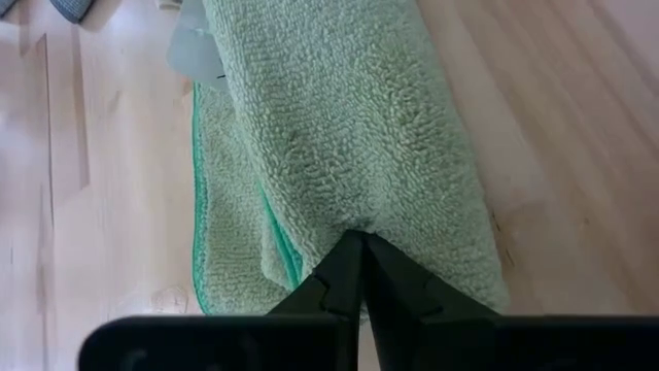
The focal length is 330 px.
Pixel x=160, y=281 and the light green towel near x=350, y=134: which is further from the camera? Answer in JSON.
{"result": "pixel x=160, y=281"}
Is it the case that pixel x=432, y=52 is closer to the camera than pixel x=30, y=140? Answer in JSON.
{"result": true}
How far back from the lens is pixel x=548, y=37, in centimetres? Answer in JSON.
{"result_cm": 9.4}
